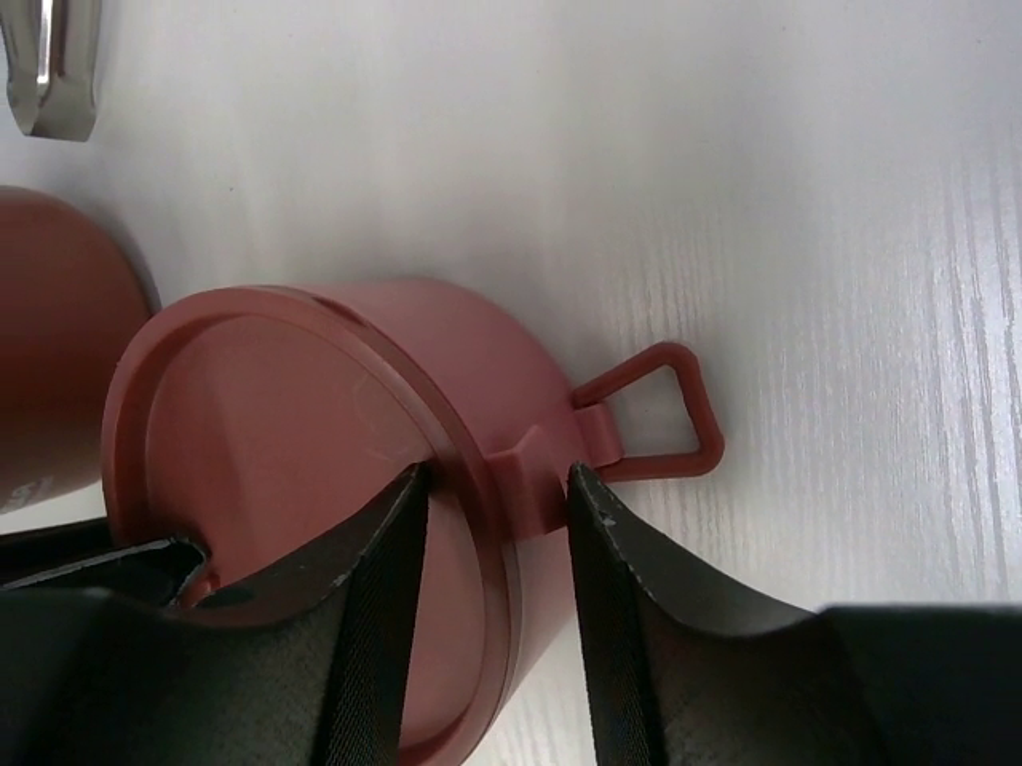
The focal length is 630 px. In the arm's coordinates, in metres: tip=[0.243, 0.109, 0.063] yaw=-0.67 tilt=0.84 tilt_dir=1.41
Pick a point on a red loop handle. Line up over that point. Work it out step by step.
Red loop handle: pixel (665, 355)
Going straight down, the gripper lands at: (495, 473)
Error right in the picture ≈ 0.027 m
Error up in the picture ≈ 0.025 m
Picture right, in the arm's axes = (cos(yaw), sin(yaw)) = (cos(-0.67), sin(-0.67)) = (0.784, -0.621)
Picture up, in the arm's axes = (-sin(yaw), cos(yaw)) = (0.621, 0.784)
Move = error right * picture right + error up * picture up = 0.027 * (0.784, -0.621) + 0.025 * (0.621, 0.784) = (0.037, 0.003) m
New position = tip + move = (0.243, 0.109) + (0.037, 0.003) = (0.280, 0.112) m
Length of the move = sqrt(0.037^2 + 0.003^2) = 0.037 m
Already lined up (within 0.02 m)? 0.037 >= 0.02, so no
